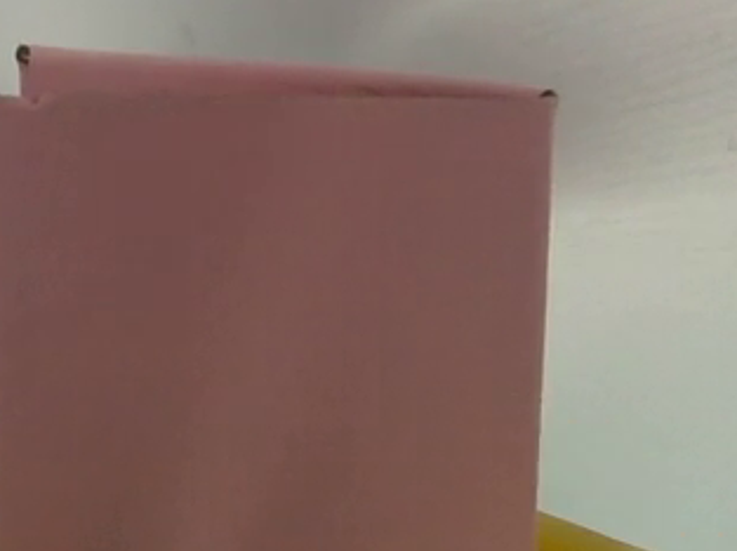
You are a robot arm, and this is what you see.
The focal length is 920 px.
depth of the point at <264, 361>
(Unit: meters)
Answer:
0.065 meters
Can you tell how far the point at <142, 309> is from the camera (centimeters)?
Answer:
6.2 centimeters
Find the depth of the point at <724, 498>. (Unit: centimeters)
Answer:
31.2 centimeters
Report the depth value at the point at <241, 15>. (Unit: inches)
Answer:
12.5 inches
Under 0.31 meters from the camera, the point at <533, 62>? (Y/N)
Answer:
Y
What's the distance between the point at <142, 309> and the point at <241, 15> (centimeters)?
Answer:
27.4 centimeters
